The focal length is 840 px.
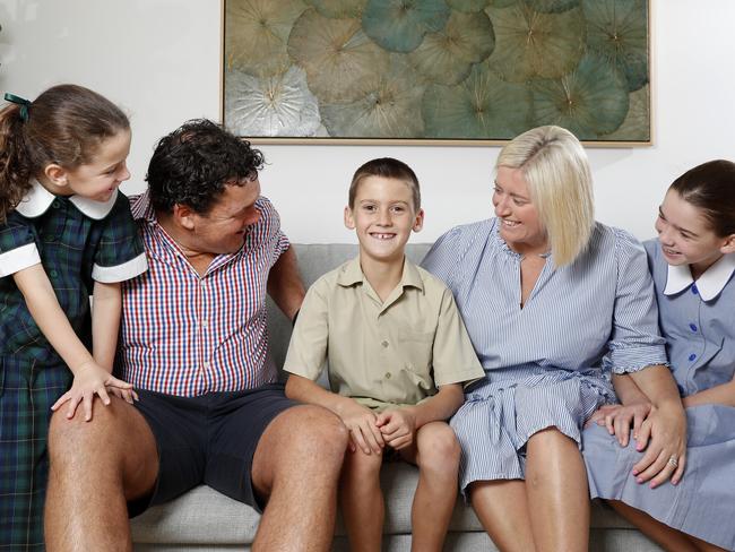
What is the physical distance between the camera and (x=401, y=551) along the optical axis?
5.97ft

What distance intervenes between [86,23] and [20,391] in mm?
1574

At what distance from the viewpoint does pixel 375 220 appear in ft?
6.15

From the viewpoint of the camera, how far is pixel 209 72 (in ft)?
9.20

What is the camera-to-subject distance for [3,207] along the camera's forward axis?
5.47ft

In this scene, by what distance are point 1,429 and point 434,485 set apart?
0.87 metres

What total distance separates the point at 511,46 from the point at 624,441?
155cm

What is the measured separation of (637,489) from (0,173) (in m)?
1.43

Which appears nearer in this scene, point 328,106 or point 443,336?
point 443,336

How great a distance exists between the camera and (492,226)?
210cm

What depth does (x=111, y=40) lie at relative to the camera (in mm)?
2805

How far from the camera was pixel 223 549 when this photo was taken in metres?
1.79

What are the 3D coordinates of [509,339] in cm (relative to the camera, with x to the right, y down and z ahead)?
(33, 15, 196)

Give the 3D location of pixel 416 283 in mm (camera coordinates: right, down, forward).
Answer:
(113, 17, 1927)

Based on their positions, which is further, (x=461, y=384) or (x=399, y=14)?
(x=399, y=14)

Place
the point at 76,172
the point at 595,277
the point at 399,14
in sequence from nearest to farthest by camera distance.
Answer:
the point at 76,172 → the point at 595,277 → the point at 399,14

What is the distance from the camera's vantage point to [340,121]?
2.79 metres

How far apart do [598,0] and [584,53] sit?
0.62 feet

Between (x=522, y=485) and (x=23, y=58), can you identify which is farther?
(x=23, y=58)

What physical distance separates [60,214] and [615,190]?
1915mm

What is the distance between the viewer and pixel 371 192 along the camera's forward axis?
6.17ft

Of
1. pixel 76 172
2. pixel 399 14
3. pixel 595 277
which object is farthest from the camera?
pixel 399 14

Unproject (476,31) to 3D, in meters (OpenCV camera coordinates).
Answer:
(0.37, -0.82, 2.80)
